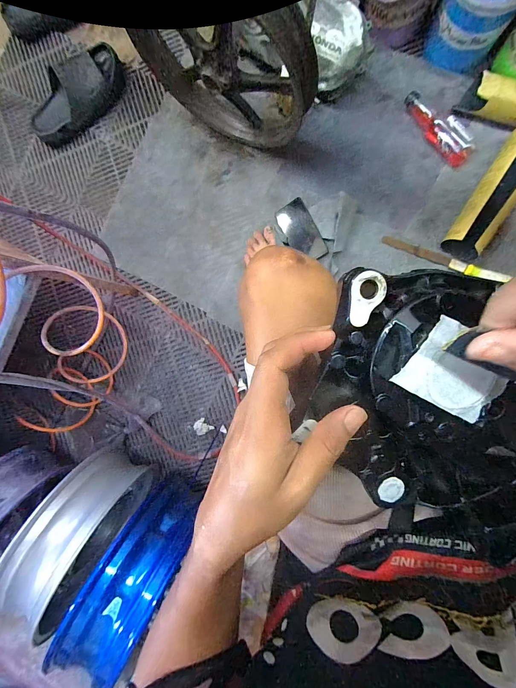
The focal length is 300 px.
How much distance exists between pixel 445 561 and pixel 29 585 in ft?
2.152

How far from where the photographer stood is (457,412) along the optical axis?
18.3 cm

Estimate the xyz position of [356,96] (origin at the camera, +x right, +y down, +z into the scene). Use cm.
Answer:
(23.2, -58.3, 71.5)

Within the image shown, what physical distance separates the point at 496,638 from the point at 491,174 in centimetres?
79.9

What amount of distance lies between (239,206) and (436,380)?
28.51 inches

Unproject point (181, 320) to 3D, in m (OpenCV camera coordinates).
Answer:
(-0.206, -0.062, 0.815)

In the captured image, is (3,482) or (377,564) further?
(3,482)

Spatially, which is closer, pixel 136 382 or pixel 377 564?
pixel 377 564

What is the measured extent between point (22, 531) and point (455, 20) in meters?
1.246

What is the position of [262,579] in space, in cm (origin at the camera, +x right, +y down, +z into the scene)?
(0.5, 25.9, 33.5)

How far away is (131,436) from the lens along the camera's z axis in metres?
0.832

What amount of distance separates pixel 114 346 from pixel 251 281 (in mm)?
675

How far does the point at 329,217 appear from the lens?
2.268 ft

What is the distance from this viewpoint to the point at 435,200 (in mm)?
712

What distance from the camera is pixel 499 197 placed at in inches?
24.80

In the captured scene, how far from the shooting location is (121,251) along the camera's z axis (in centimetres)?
80.0

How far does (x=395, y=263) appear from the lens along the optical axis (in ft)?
2.450

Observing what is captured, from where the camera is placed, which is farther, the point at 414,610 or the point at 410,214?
the point at 410,214

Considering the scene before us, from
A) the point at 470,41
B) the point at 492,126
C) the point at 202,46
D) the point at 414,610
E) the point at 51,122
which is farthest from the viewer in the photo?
the point at 51,122

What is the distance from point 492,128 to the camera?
68.7 cm

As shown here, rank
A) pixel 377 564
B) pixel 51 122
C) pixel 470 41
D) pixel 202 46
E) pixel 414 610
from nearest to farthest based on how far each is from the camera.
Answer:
pixel 414 610 < pixel 377 564 < pixel 202 46 < pixel 470 41 < pixel 51 122

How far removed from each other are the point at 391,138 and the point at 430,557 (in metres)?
0.821

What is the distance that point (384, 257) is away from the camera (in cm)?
74.8
